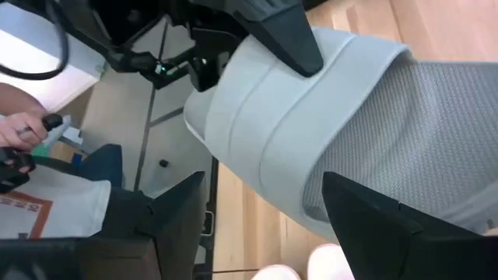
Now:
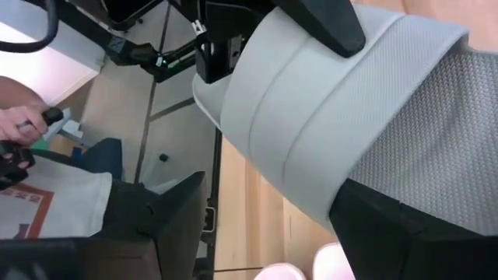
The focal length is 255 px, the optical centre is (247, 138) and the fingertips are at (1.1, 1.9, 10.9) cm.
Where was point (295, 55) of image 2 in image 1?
[266, 75]
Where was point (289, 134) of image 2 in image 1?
[261, 144]
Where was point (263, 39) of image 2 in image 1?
[240, 61]
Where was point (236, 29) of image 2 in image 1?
[219, 50]
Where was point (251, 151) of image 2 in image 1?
[232, 161]
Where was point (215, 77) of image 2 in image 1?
[206, 86]
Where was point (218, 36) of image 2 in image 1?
[206, 52]
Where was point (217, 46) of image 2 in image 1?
[208, 58]
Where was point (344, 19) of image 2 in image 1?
[304, 46]
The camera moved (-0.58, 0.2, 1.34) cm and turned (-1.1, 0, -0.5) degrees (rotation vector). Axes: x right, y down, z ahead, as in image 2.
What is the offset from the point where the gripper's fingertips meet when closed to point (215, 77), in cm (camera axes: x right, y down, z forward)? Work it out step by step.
Match in image 1: (206, 86)
Lens distortion: small
Corrected for the turn = (206, 86) rotated by (1.1, 0, 0.5) degrees = (206, 81)
Disparity in x = 206 - 215 = -9 px, too small to triangulate
Depth: about 17.3 cm
Right of the camera = (x - centre x) * depth / focal length = (215 - 247) * 17.3 / 255 = -2.2 cm
Down from the camera = (y - centre y) * depth / focal length = (77 - 138) * 17.3 / 255 = -4.1 cm
From the fingertips = (right, down, depth) - fingertips = (-2.2, -4.1, 17.3) - (1.1, 1.9, 10.9) = (-3.3, -6.0, 6.4) cm
Between the fingers? no
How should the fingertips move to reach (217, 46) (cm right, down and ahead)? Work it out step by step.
Match in image 1: (208, 58)
Lens distortion: small
Corrected for the turn = (208, 58) rotated by (1.1, 0, 0.5) degrees = (208, 52)
Disparity in x = 208 - 217 = -9 px, too small to triangulate
Depth: about 15.7 cm
Right of the camera = (x - centre x) * depth / focal length = (217 - 247) * 15.7 / 255 = -1.8 cm
Down from the camera = (y - centre y) * depth / focal length = (46 - 138) * 15.7 / 255 = -5.7 cm
From the fingertips = (right, down, depth) - fingertips = (-1.8, -5.7, 15.7) - (1.1, 1.9, 10.9) = (-2.9, -7.6, 4.8) cm
Between the fingers? no
